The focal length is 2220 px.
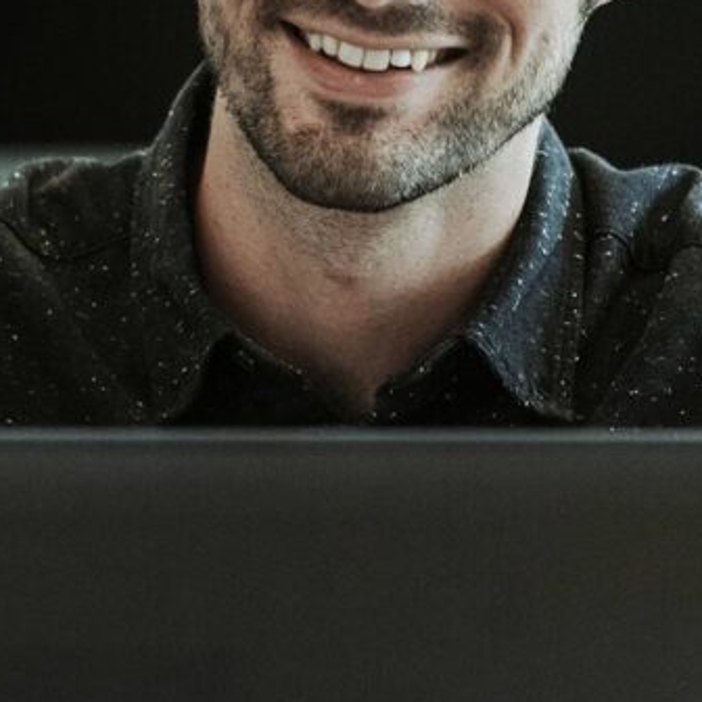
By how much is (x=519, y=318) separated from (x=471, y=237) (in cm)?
8

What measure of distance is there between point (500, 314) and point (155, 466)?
0.74 meters

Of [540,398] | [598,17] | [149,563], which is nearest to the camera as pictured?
[149,563]

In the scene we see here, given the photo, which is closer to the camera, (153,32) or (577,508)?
(577,508)

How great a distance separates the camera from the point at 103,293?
147 cm

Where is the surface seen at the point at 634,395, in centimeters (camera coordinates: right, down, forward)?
(18, 3, 142)

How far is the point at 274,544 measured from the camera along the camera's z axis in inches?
26.7

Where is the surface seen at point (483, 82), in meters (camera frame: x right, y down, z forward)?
(0.08, -0.17, 1.38)

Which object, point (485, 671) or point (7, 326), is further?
point (7, 326)

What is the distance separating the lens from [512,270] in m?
1.42

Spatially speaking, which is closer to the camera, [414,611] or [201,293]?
[414,611]

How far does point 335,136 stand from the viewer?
4.50ft

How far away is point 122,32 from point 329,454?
2887mm

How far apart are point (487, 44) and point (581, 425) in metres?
0.25

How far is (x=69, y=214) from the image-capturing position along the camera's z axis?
59.7 inches

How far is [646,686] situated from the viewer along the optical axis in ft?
2.27

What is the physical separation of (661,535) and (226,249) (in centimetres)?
82

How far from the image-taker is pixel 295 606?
0.68m

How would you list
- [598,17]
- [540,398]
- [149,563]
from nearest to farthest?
[149,563] → [540,398] → [598,17]

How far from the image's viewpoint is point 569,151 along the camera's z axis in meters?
1.58

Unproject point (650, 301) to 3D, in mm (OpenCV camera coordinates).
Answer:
(197, -32, 1467)

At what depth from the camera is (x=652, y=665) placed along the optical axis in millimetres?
690

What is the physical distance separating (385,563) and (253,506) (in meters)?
0.04
